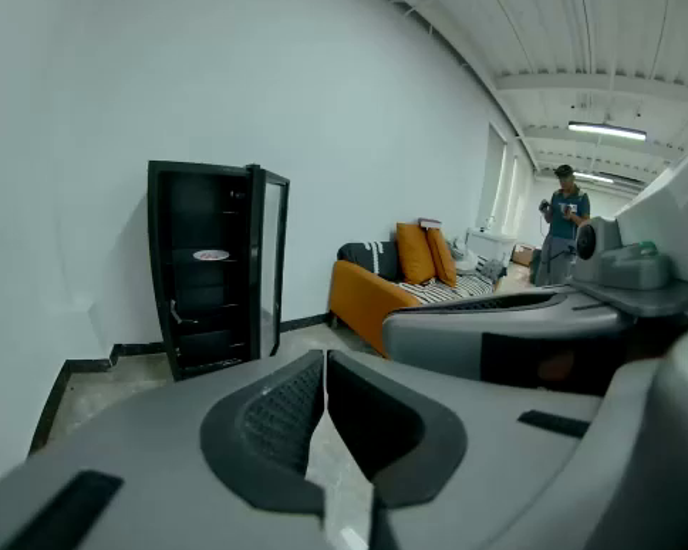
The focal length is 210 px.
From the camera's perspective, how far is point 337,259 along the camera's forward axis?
160.5 centimetres

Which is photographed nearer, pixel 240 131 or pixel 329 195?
pixel 240 131

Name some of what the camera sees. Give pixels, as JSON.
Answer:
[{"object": "plate", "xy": [211, 255]}, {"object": "person", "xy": [562, 219]}]

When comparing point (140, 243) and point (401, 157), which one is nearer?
point (140, 243)

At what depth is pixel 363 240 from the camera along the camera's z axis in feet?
5.530

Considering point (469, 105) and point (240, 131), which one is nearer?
point (240, 131)

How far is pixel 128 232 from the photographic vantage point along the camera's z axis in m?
0.767

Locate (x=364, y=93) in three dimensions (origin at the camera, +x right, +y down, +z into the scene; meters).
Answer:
(0.171, -1.285, 1.212)

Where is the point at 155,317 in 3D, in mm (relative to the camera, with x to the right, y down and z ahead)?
(-1087, 281, 992)

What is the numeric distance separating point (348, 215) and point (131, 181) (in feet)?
4.416

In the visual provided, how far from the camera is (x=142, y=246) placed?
836 mm

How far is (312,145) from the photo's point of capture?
3.829 ft

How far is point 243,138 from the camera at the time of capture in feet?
3.070

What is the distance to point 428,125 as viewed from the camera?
66.06 inches

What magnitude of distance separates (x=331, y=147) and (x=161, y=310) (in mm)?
1314

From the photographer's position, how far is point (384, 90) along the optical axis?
4.220 feet

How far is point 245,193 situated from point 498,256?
9.962 ft

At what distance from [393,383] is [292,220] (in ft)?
4.285
